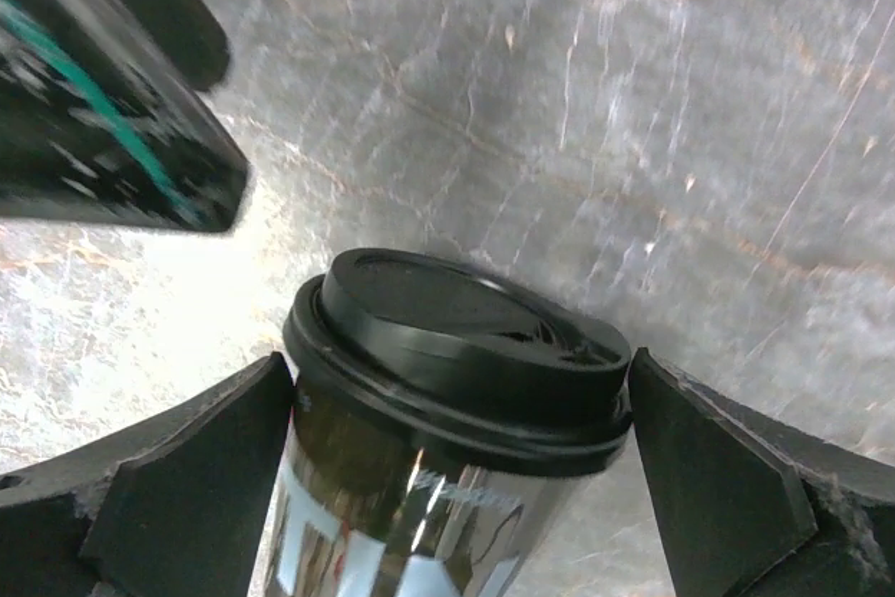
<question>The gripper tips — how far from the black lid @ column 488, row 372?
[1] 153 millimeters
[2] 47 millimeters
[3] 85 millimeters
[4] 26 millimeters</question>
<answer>4</answer>
